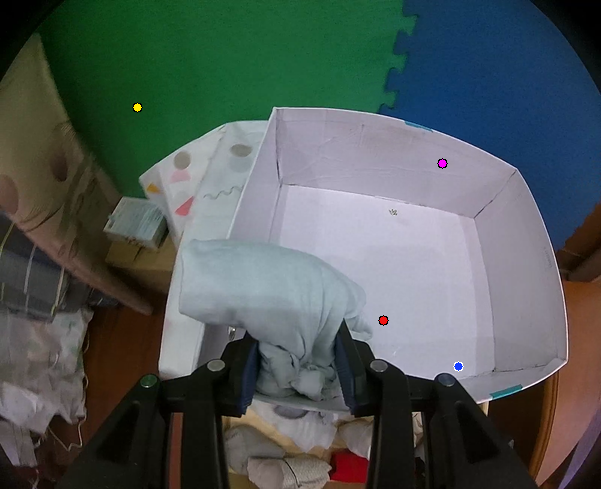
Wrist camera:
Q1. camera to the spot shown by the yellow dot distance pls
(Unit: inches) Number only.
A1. 12.0

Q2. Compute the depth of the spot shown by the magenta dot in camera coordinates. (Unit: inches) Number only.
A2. 7.9

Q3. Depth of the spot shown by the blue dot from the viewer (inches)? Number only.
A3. 6.8

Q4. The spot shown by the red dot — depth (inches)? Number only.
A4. 7.9

